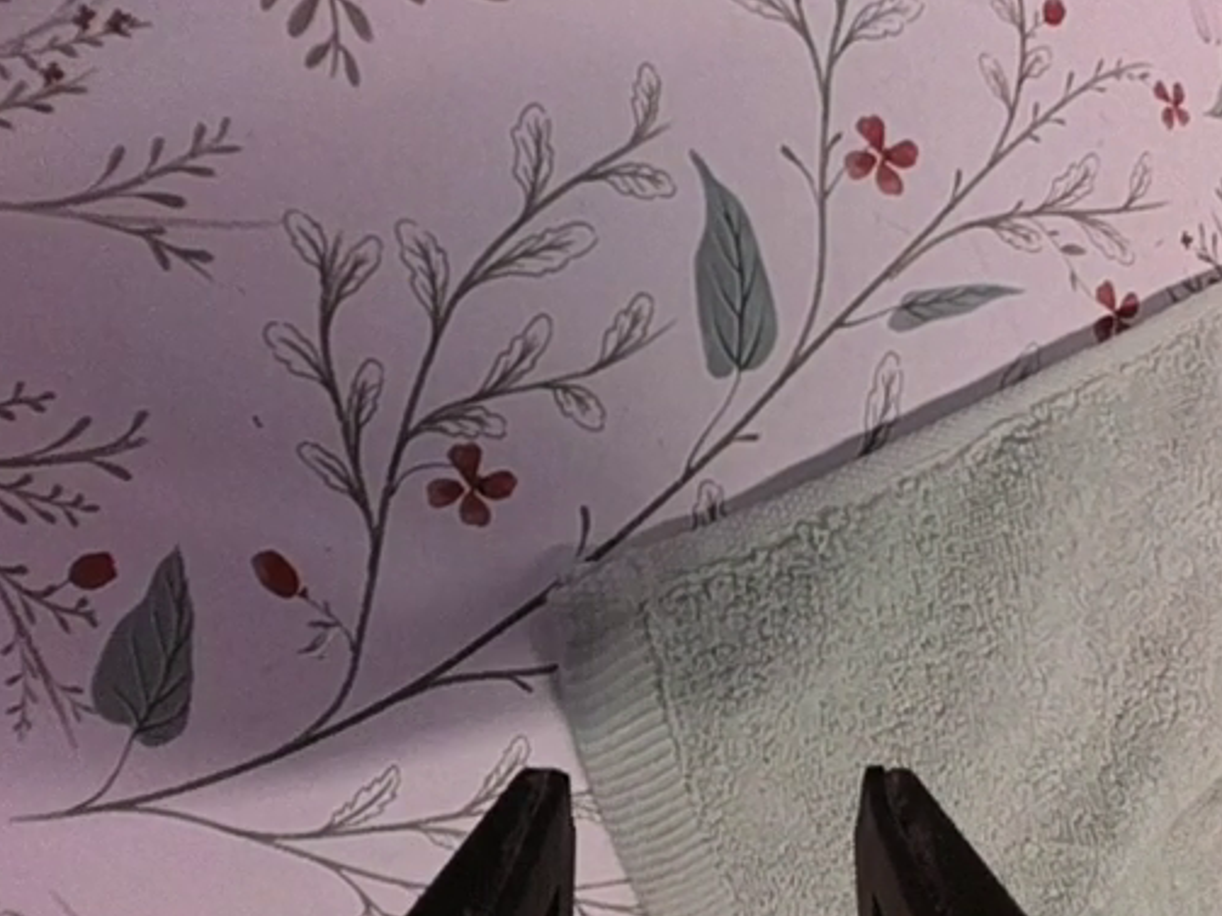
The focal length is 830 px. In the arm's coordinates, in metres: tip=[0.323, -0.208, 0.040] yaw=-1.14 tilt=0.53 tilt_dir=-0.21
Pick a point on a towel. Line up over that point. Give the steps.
Towel: at (1162, 603)
Where the gripper would land: (643, 702)
Offset right in the image ≈ 0.120 m
Offset up in the image ≈ 0.001 m
Image right, in the arm's axes = (cos(yaw), sin(yaw)) = (cos(-1.14), sin(-1.14)) = (0.418, -0.909)
Image up, in the arm's axes = (-sin(yaw), cos(yaw)) = (0.909, 0.418)
Move = offset right · image right + offset up · image up = 0.120 · (0.418, -0.909) + 0.001 · (0.909, 0.418) = (0.051, -0.109) m
Goal = tip + move = (0.323, -0.208) + (0.051, -0.109) = (0.374, -0.317) m
Distance to move = √(0.051² + (-0.109)²) = 0.120 m
Lined up before moving (within 0.02 m)? 0.120 ≥ 0.02, so no
